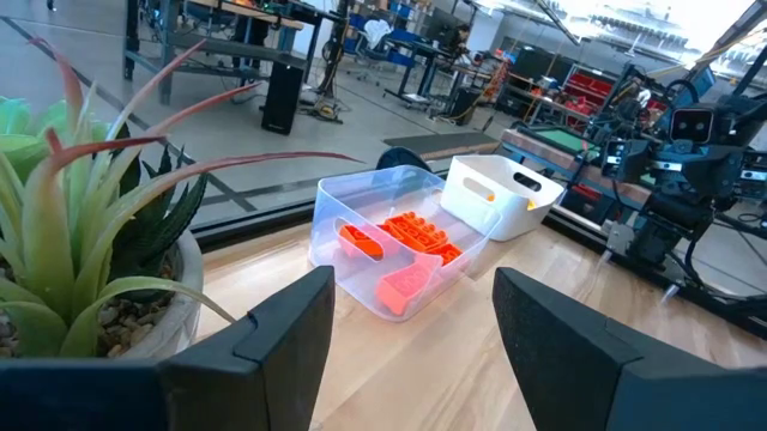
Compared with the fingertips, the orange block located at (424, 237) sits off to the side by 3 centimetres to the right.
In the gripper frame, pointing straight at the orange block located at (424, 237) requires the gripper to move down.
